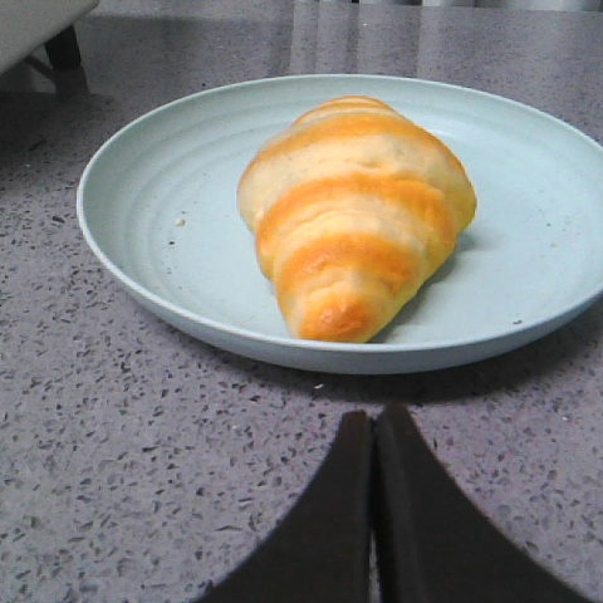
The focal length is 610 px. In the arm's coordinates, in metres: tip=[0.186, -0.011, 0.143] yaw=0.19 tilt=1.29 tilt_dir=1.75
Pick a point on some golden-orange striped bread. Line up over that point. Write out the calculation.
Golden-orange striped bread: at (349, 214)
Spot straight below the gripper: (378, 576)
Error right in the picture ≈ -0.008 m
Error up in the picture ≈ 0.095 m
Picture right, in the arm's axes = (cos(yaw), sin(yaw)) = (cos(0.19), sin(0.19)) = (0.982, 0.189)
Picture up, in the arm's axes = (-sin(yaw), cos(yaw)) = (-0.189, 0.982)
Move = error right × picture right + error up × picture up = -0.008 × (0.982, 0.189) + 0.095 × (-0.189, 0.982) = (-0.026, 0.092) m
Goal = tip + move = (0.186, -0.011) + (-0.026, 0.092) = (0.160, 0.081) m
Length of the move = √((-0.026)² + 0.092²) = 0.096 m
Already lined up (within 0.02 m)? 0.096 ≥ 0.02, so no
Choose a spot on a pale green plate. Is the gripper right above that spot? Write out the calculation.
Pale green plate: at (562, 251)
Spot straight below the gripper: (378, 576)
Error right in the picture ≈ 0.073 m
Error up in the picture ≈ 0.124 m
Picture right, in the arm's axes = (cos(yaw), sin(yaw)) = (cos(0.19), sin(0.19)) = (0.982, 0.189)
Picture up, in the arm's axes = (-sin(yaw), cos(yaw)) = (-0.189, 0.982)
Move = error right × picture right + error up × picture up = 0.073 × (0.982, 0.189) + 0.124 × (-0.189, 0.982) = (0.048, 0.136) m
Goal = tip + move = (0.186, -0.011) + (0.048, 0.136) = (0.234, 0.125) m
Length of the move = √(0.048² + 0.136²) = 0.144 m
Lined up (within 0.02 m)? 0.144 ≥ 0.02, so no
